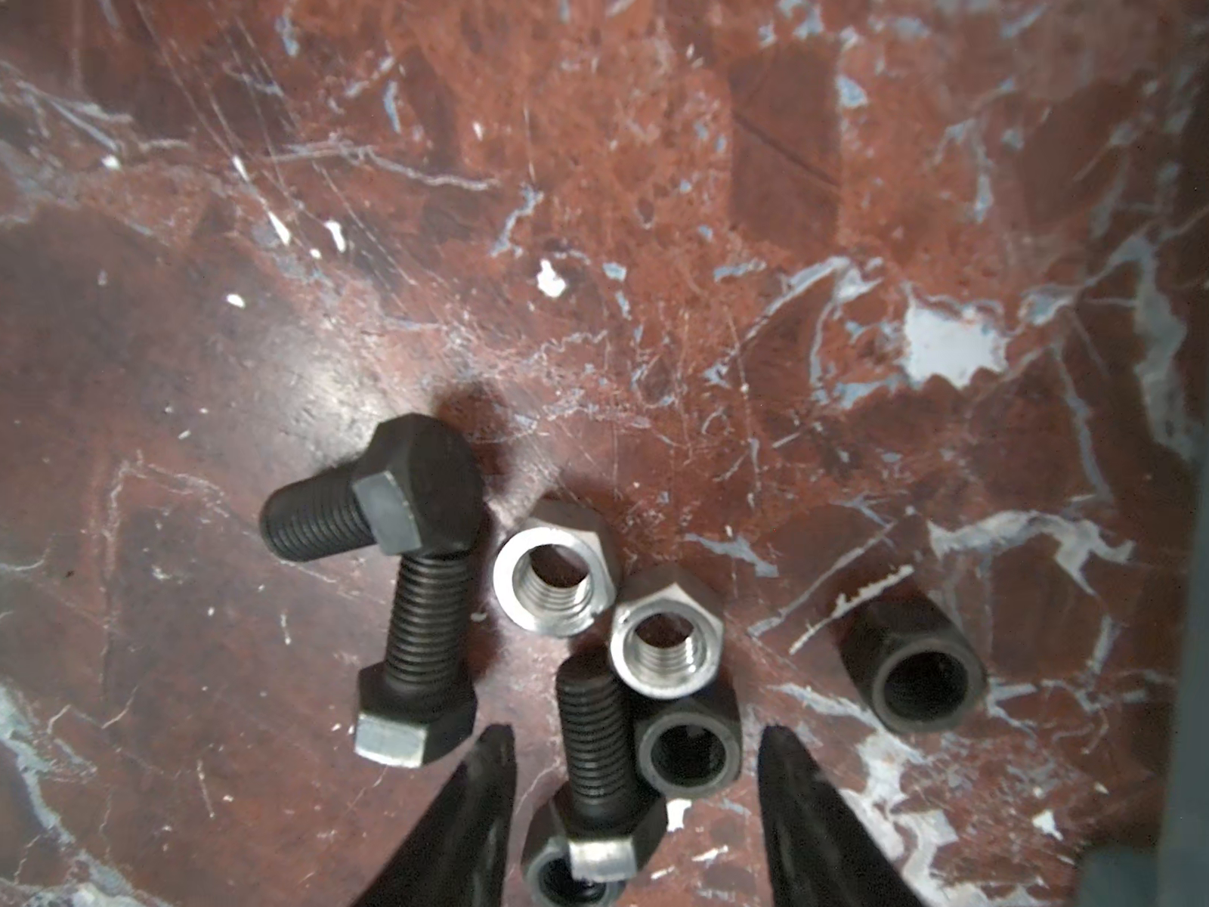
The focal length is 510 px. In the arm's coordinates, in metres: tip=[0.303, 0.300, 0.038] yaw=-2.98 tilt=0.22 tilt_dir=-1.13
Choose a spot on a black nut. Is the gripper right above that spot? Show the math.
Black nut: at (688, 750)
Going straight down, the gripper lands at: (630, 689)
Gap right in the image ~ 0.013 m
Gap up in the image ~ -0.019 m
Image right, in the arm's axes = (cos(yaw), sin(yaw)) = (cos(-2.98), sin(-2.98)) = (-0.987, -0.161)
Image up, in the arm's axes = (-sin(yaw), cos(yaw)) = (0.161, -0.987)
Move = gap right * image right + gap up * image up = 0.013 * (-0.987, -0.161) + (-0.019) * (0.161, -0.987) = (-0.016, 0.017) m
Goal = tip + move = (0.303, 0.300) + (-0.016, 0.017) = (0.287, 0.317) m
Distance to move = sqrt((-0.016)**2 + 0.017**2) = 0.023 m
Lined up (within 0.02 m)? 0.023 >= 0.02, so no
